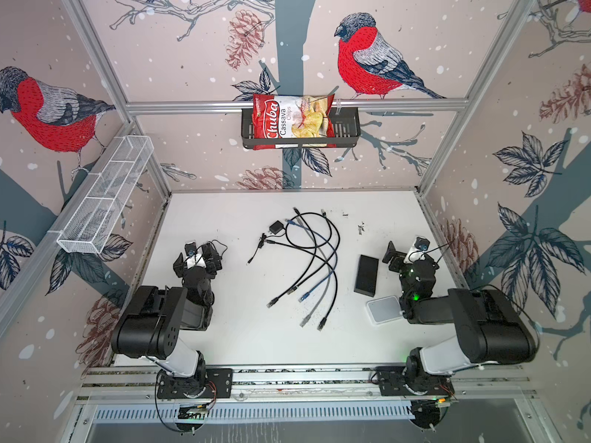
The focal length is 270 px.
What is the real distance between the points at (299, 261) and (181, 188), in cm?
67.7
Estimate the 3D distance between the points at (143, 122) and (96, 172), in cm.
32.6
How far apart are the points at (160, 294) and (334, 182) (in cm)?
93.6
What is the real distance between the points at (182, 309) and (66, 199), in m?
0.488
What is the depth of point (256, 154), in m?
1.163
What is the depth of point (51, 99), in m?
0.683
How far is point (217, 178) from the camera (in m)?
1.254
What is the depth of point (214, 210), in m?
1.181
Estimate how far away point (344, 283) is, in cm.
94.3
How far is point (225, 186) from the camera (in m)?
1.284
